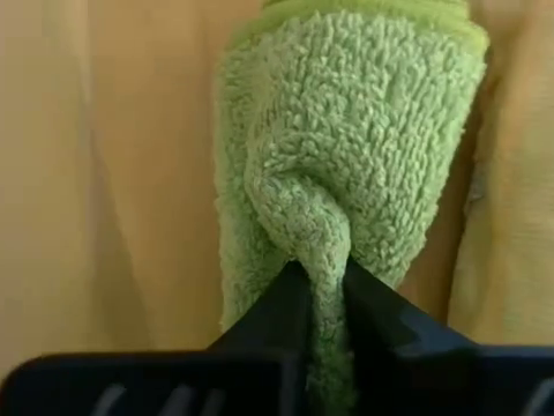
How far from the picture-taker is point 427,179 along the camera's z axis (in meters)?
0.096

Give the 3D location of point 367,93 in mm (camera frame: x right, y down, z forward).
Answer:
(22, -28, 90)

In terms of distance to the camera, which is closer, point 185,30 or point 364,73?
point 364,73

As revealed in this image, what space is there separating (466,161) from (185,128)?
10.2 centimetres

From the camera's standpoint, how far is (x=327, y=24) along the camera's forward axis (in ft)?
0.293

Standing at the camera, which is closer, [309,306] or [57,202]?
[309,306]

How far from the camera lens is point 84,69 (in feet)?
0.391

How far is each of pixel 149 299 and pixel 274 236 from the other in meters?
0.055

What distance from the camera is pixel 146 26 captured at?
123mm

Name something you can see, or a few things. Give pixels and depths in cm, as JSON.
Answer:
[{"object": "lime green towel", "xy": [345, 150], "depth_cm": 9.0}]

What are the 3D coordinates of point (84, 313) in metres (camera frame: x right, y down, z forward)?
(-0.060, 0.033, 0.117)

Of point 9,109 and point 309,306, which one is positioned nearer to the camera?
point 309,306

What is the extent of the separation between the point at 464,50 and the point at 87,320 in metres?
0.133

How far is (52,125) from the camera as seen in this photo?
11.7cm

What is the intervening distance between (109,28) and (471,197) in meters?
0.133

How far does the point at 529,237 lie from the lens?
0.103m

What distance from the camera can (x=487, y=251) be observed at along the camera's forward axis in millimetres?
115

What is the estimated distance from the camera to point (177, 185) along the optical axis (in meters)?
0.125
